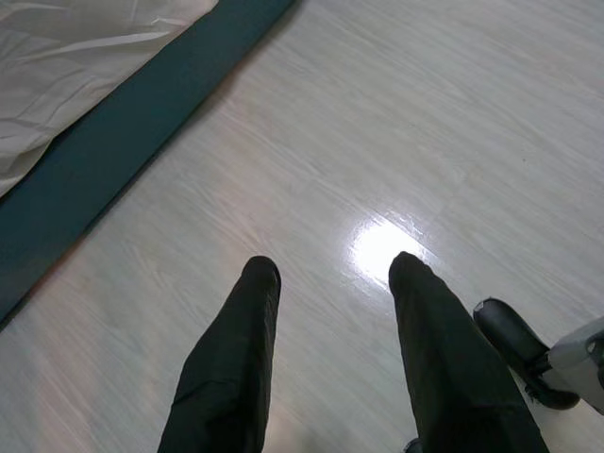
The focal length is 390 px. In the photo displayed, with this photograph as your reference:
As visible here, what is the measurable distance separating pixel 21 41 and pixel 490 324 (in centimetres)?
76.7

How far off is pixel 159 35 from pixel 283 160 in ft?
0.96

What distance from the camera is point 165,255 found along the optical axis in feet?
2.37

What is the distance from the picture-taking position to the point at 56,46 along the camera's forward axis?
1.678 ft

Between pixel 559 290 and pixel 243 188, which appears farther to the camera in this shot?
pixel 243 188

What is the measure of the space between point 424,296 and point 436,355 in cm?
1.5

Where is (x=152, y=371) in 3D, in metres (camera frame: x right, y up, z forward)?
(-0.265, -0.258, 0.669)

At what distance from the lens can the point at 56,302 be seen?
74.7 centimetres

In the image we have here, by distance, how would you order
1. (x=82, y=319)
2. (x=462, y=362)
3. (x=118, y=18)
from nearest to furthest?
1. (x=462, y=362)
2. (x=118, y=18)
3. (x=82, y=319)

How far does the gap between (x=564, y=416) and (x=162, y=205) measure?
2.514 feet

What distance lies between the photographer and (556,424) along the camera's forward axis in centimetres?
56.9

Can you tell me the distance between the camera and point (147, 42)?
59.3cm

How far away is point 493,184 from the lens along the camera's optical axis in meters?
0.67

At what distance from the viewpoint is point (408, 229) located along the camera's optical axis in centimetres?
67.0

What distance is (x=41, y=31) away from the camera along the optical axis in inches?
19.29

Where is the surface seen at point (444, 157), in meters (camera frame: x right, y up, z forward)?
(0.258, 0.123, 0.700)

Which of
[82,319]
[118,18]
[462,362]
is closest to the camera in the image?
[462,362]

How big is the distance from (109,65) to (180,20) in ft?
0.44

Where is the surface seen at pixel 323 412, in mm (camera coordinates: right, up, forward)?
(31, -297, 601)

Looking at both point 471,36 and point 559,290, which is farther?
point 471,36

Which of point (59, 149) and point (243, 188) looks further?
point (243, 188)

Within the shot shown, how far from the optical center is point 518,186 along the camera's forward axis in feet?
2.19

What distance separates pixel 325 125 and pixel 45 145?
46.7 centimetres
